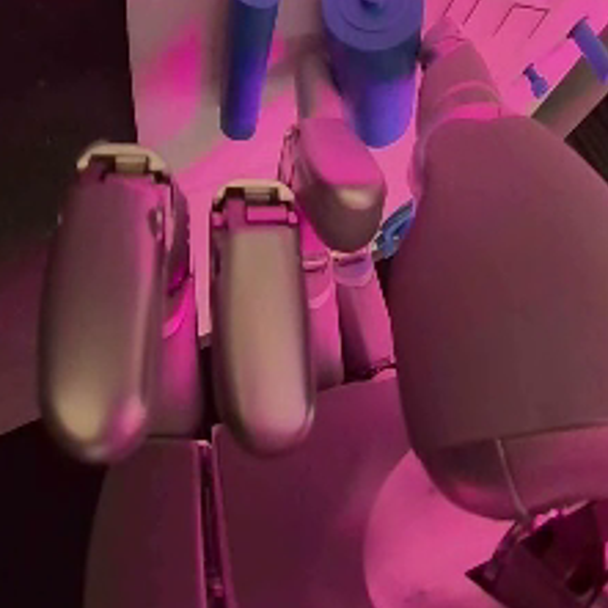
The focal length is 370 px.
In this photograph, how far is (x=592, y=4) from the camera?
176 millimetres

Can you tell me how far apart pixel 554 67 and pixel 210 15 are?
0.294 meters

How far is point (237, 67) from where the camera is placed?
0.101m

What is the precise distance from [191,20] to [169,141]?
46mm

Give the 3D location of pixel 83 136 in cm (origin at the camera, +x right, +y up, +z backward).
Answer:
(-7.9, 4.0, -11.6)

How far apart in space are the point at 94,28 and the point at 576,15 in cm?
28.7

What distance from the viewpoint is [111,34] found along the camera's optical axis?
0.292 feet

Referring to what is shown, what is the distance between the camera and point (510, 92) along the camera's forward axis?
225mm

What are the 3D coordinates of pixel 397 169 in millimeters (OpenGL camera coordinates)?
(67, 77, -254)

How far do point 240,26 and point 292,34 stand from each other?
33 mm

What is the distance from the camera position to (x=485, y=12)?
12.0 cm

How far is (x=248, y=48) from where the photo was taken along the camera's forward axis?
3.71 inches

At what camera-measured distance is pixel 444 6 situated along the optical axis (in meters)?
0.114

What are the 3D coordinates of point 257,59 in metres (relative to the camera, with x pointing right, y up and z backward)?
(-0.016, 0.056, -0.099)

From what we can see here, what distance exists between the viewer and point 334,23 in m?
0.100

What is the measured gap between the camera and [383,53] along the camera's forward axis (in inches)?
3.95
